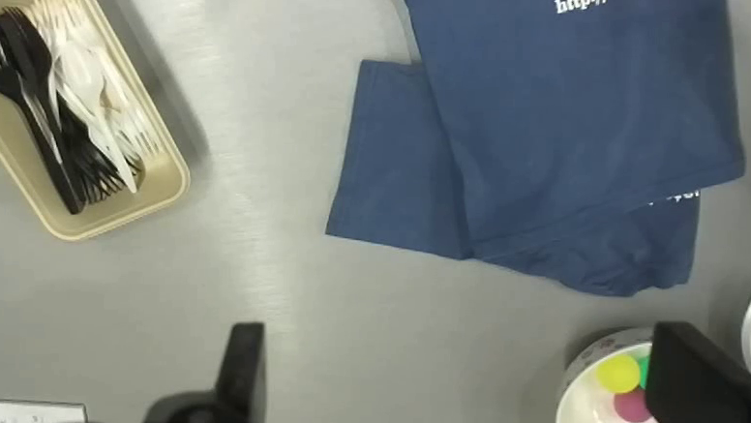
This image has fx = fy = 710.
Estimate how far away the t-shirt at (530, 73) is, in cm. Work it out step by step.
True size ≈ 28.5 cm
Opposite edges: (412, 48), (737, 117)
Size in the image = sqrt((737 - 412)^2 + (117 - 48)^2) = 332 px
Distance from the camera = focal length * true size / size in the image = 710 * 28.5 / 332 = 60.9 cm
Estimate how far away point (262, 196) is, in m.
0.681
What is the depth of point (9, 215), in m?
0.711
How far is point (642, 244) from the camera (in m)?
0.668
